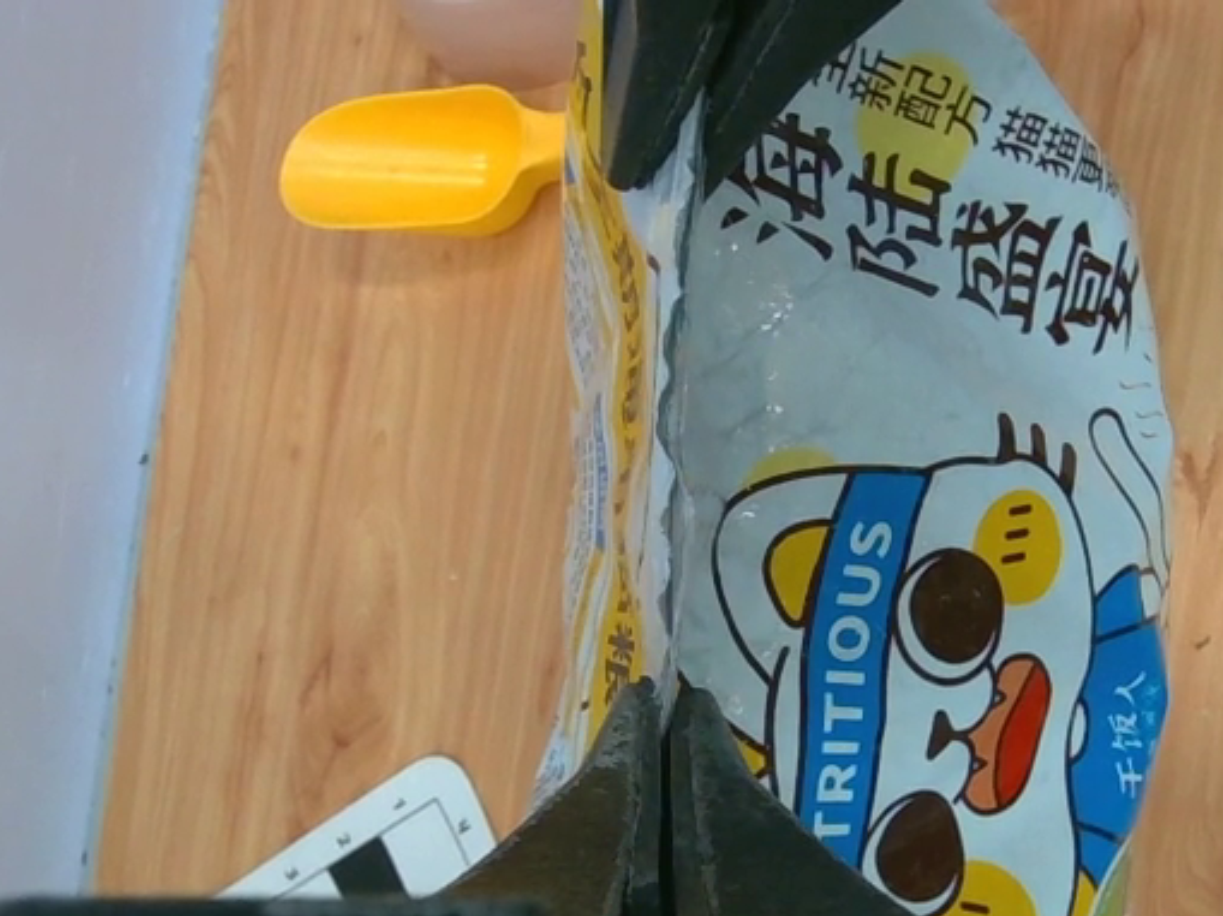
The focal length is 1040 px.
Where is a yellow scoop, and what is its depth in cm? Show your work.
Position in the image: (431, 162)
Edge pixels: (418, 230), (424, 93)
Size in the image = √((424 - 418)² + (230 - 93)²) = 137 px
Real size ≈ 5.7 cm
Distance from the camera = focal length · real size / size in the image = 1040 · 5.7 / 137 = 43.3 cm
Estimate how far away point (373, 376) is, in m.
0.498
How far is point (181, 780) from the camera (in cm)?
54.1
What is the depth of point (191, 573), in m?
0.543
